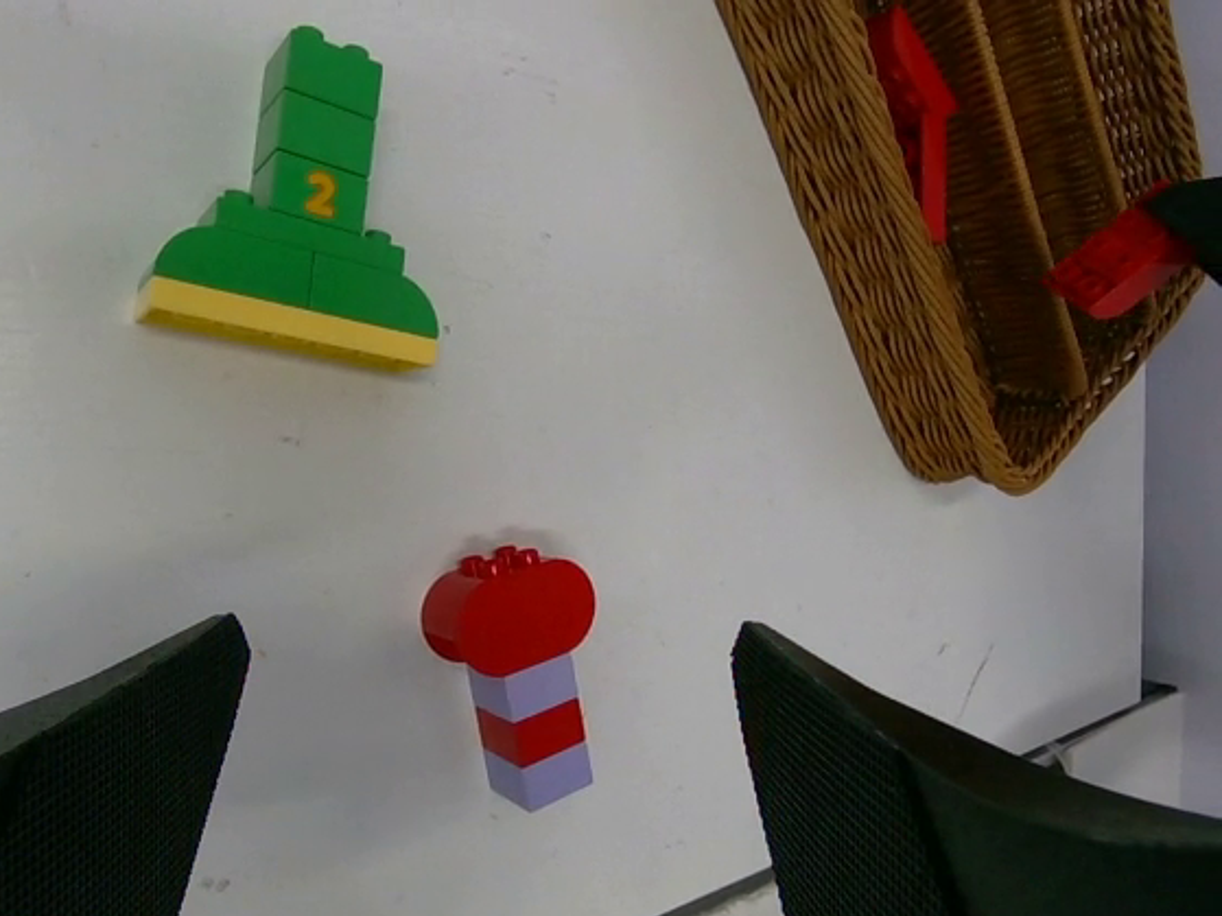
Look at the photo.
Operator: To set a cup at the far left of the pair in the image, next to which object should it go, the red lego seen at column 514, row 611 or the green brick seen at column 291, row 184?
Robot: The green brick.
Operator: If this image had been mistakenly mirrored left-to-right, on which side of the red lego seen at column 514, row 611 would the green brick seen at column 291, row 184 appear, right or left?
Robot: Right.
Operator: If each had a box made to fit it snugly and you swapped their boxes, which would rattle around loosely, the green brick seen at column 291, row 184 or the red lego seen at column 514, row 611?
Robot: The green brick.
